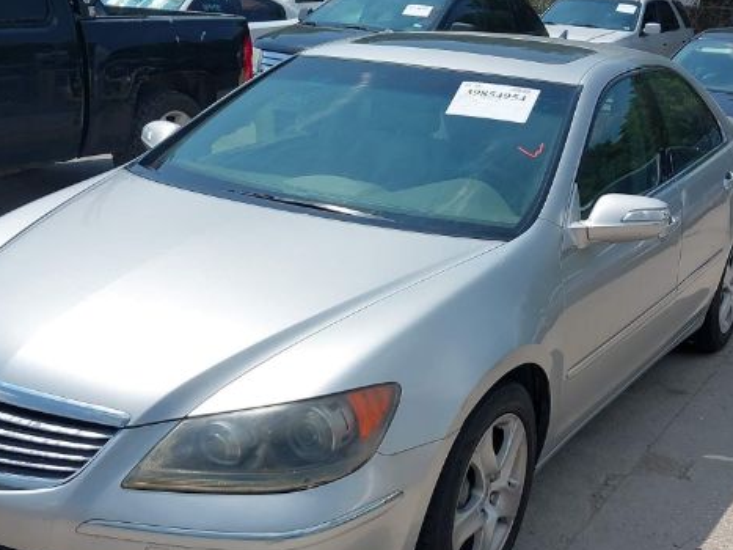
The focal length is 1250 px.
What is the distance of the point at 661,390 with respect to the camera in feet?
19.9

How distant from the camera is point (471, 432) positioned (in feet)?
12.0

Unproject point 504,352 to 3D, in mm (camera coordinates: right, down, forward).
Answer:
(420, 236, 3782)

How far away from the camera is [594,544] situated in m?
4.44

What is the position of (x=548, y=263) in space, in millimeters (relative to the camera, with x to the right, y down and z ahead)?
(610, -39, 4185)

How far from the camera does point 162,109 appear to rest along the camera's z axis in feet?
30.6

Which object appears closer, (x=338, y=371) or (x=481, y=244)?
(x=338, y=371)

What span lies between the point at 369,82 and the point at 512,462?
5.69 feet

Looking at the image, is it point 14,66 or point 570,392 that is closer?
point 570,392

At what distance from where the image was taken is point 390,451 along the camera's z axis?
334 centimetres

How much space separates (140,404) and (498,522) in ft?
4.44

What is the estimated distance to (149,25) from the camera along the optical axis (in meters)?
9.06

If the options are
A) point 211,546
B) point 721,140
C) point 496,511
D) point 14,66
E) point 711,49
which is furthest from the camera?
point 711,49

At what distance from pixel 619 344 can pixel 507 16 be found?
10.0 metres

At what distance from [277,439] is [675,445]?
2.71 metres

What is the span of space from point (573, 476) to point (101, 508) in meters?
2.39

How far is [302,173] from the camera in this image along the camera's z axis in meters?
4.62

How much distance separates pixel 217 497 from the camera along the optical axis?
3176mm

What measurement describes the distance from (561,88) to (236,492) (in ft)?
7.55

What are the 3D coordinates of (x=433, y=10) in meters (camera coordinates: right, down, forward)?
(0.71, -2.77, 13.24)

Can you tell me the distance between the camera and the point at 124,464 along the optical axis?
10.4 ft

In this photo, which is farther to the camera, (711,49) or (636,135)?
(711,49)

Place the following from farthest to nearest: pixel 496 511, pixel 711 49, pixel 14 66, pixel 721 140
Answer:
1. pixel 711 49
2. pixel 14 66
3. pixel 721 140
4. pixel 496 511
